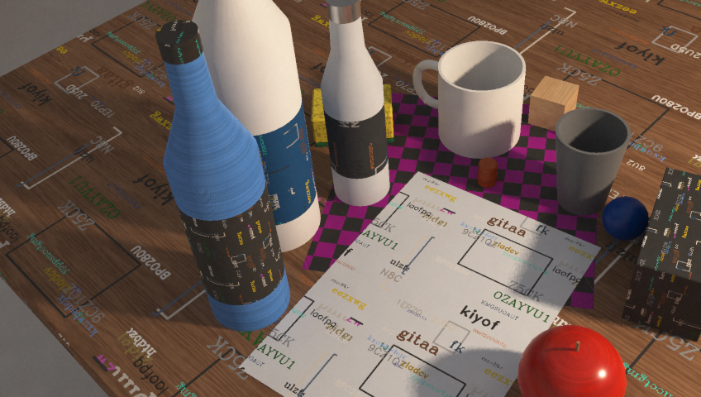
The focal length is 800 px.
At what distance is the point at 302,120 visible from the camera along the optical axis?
730 millimetres

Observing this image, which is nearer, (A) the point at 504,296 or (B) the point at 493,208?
(A) the point at 504,296

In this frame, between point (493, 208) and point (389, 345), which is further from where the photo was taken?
point (493, 208)

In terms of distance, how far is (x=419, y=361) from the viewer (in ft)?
2.299

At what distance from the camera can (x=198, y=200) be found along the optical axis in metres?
0.619

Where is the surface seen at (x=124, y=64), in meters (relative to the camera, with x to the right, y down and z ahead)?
(-0.302, -0.179, 1.066)

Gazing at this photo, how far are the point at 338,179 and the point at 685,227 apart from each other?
335mm

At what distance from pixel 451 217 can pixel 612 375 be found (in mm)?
262

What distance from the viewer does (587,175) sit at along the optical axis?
759 millimetres

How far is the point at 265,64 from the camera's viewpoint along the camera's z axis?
2.139 feet

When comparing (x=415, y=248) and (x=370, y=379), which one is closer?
(x=370, y=379)

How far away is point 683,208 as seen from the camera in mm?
701

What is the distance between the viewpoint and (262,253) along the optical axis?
0.681 m

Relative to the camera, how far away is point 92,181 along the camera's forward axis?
90.5 cm

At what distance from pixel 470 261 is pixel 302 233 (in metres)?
0.168

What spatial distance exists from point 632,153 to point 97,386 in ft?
4.427

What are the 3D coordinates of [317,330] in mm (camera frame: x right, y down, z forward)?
(-31, 121, 734)

